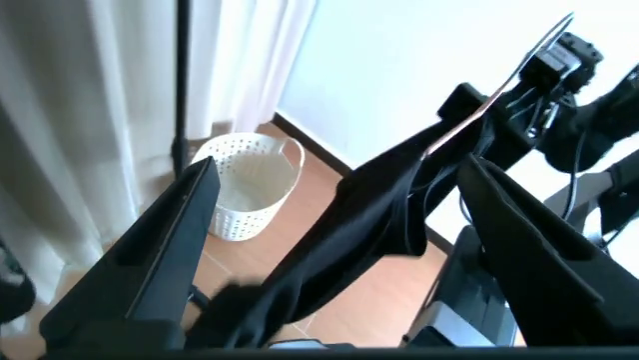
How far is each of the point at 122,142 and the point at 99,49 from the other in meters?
0.33

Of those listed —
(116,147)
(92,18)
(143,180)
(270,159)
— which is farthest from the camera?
(270,159)

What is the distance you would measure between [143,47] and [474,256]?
81.5 cm

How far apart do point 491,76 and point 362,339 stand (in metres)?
1.13

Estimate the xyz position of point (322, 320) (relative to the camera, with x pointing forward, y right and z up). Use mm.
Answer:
(1322, 26, -571)

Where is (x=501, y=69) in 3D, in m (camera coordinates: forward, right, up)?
(1.134, 0.652, 0.391)

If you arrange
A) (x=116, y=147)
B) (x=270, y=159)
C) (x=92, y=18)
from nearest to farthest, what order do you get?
(x=92, y=18)
(x=116, y=147)
(x=270, y=159)

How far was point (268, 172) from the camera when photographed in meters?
1.50

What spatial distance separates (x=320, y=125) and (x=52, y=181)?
123.8 cm

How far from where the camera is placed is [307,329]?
1.28 meters

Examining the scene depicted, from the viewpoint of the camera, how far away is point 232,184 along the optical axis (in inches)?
60.78

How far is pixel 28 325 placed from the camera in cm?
100.6

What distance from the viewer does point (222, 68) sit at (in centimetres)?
108.6

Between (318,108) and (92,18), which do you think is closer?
(92,18)

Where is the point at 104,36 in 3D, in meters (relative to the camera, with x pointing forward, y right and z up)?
(0.591, -0.390, 0.265)

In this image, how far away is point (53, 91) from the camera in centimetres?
58.0

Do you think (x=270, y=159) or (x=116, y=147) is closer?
(x=116, y=147)

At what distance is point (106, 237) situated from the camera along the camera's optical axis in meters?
1.15

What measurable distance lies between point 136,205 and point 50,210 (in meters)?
0.36

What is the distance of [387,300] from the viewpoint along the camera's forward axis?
1470 millimetres

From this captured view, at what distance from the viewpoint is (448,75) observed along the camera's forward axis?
4.067ft

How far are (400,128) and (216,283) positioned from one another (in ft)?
3.38

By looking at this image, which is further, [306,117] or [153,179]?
[306,117]
